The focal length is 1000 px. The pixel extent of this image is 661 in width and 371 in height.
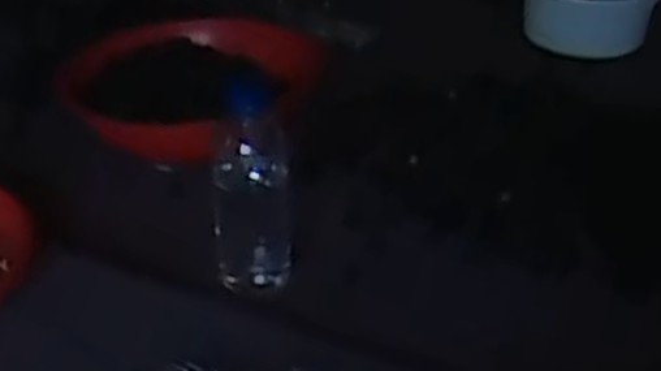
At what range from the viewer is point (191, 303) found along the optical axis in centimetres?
73.7

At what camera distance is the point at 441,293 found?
813mm

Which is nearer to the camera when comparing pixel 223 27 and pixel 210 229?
pixel 210 229

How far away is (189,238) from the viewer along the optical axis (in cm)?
82.9

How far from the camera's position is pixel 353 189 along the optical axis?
89.3 cm

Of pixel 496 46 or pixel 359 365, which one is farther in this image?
pixel 496 46

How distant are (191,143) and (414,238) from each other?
21.3 centimetres

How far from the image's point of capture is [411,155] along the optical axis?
92.7cm

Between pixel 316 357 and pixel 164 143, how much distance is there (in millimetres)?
290

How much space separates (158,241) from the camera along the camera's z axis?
83.7 centimetres

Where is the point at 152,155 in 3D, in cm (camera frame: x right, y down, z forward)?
(-16.2, -2.7, 91.0)

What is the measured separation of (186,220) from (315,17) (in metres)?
0.46

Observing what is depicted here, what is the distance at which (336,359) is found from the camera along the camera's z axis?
2.258 feet

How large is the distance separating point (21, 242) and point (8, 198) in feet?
0.13

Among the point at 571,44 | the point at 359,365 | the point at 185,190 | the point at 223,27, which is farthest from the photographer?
the point at 571,44

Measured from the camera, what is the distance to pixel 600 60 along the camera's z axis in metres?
1.16

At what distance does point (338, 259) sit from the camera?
2.726 ft

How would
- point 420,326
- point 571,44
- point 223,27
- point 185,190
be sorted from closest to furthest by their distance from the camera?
point 420,326, point 185,190, point 223,27, point 571,44

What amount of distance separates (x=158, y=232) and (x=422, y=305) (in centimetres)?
23.2

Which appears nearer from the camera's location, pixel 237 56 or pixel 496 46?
pixel 237 56

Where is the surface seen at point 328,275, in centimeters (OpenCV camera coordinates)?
(-0.2, 7.4, 81.6)

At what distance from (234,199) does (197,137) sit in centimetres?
10.4

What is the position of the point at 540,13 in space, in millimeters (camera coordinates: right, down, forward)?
(241, -196, 1151)
